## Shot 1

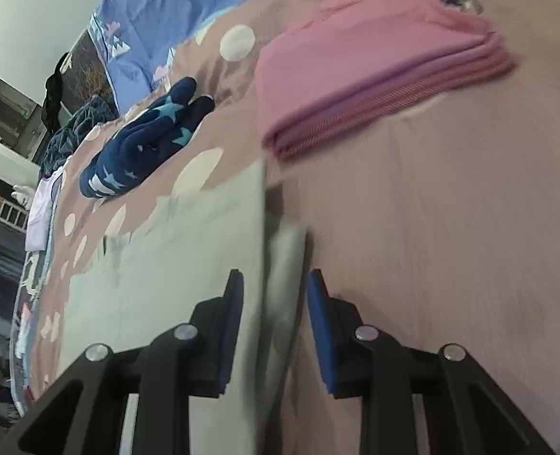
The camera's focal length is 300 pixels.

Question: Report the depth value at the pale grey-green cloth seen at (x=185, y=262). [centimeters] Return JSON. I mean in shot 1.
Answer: {"result_cm": 21.0}

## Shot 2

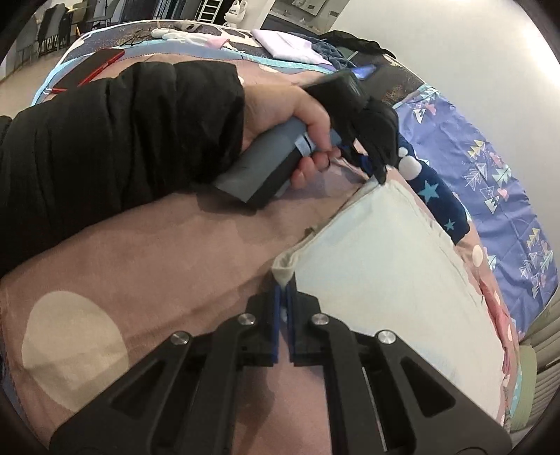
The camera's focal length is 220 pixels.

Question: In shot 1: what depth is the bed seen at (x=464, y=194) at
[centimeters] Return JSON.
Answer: {"result_cm": 11.5}

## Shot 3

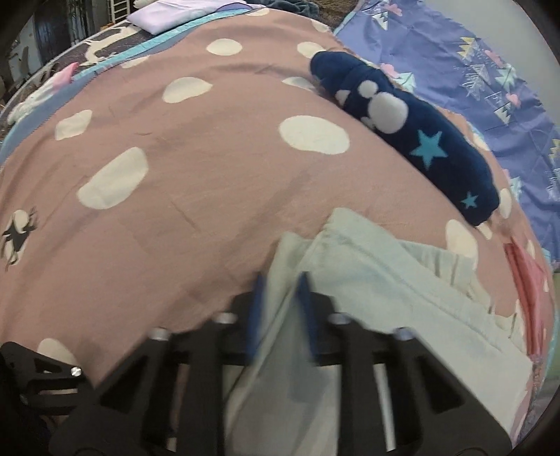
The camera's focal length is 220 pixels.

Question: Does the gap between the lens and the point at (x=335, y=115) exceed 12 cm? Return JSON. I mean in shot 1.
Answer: {"result": true}

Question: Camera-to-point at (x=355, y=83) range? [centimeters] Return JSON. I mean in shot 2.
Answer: {"result_cm": 12.5}

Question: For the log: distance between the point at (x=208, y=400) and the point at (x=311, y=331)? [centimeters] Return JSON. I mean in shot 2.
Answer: {"result_cm": 4.5}

